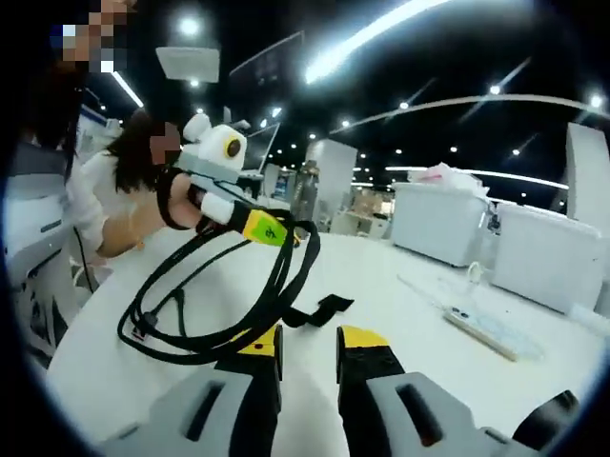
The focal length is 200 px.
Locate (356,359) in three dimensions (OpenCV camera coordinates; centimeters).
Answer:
(1.7, 5.4, 7.0)

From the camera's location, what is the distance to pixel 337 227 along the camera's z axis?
409.8 cm

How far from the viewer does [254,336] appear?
0.269ft

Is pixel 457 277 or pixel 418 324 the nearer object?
pixel 418 324

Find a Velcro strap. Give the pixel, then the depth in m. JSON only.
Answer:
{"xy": [319, 310], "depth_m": 0.215}

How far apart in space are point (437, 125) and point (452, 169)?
3.59 metres

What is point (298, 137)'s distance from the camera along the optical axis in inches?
207.66

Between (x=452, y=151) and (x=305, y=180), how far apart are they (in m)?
4.82

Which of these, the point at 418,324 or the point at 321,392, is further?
the point at 418,324

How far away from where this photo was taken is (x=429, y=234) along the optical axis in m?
0.68

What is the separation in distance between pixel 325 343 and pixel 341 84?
12.249ft

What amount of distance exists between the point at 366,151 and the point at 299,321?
6.03 m

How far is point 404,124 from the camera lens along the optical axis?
11.630 feet

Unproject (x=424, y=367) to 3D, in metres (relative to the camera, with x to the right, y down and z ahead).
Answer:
(0.099, 0.125, 0.130)

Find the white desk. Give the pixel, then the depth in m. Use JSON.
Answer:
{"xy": [400, 315], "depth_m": 0.231}

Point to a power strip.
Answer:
(488, 327)

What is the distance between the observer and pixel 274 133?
2.548ft

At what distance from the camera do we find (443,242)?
62.4 cm

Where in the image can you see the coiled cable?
(205, 306)

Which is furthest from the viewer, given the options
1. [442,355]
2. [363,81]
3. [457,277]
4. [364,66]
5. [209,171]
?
[363,81]

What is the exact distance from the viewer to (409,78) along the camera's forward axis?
209.0 centimetres
